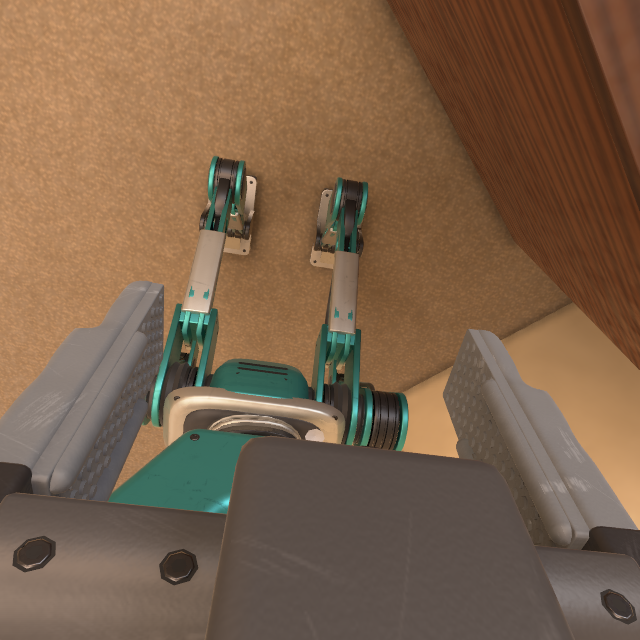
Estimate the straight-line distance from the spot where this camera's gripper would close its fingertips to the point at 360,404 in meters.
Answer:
0.488

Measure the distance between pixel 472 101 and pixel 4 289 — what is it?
129.1cm

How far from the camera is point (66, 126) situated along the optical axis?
1145 mm

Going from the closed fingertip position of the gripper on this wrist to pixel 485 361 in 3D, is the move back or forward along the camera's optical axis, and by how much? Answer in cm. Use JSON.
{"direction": "back", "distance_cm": 1.8}

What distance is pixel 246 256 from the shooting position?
1318mm

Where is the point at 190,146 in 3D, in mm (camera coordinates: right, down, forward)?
(-312, -418, 1171)

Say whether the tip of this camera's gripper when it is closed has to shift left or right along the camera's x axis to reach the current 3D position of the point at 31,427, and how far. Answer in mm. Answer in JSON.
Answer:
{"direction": "left", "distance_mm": 51}

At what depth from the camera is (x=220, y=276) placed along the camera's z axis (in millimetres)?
1347

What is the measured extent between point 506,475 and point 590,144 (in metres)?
0.454

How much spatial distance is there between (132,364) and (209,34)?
1.148m

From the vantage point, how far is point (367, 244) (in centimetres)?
130.5

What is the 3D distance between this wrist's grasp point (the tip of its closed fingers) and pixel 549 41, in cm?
41.1

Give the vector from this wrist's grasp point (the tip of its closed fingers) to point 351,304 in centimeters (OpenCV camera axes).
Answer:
(4.7, -3.0, 53.5)

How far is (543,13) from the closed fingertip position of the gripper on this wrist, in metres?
0.400

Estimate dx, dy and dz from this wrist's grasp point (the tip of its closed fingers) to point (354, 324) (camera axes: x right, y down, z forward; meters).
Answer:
(0.050, -0.001, 0.521)

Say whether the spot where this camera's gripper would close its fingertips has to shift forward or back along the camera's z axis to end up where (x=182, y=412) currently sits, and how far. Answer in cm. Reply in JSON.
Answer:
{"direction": "forward", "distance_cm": 39.9}

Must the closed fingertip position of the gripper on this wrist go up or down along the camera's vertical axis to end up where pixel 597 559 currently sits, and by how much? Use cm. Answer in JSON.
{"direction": "down", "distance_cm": 2.9}

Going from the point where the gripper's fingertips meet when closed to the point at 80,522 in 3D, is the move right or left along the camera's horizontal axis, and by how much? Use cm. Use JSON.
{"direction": "left", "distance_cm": 3.0}

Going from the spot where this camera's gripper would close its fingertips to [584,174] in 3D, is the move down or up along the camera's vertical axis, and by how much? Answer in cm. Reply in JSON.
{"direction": "up", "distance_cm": 16.4}

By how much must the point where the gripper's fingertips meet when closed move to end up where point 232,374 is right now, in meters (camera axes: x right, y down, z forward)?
(-0.104, 0.059, 0.435)
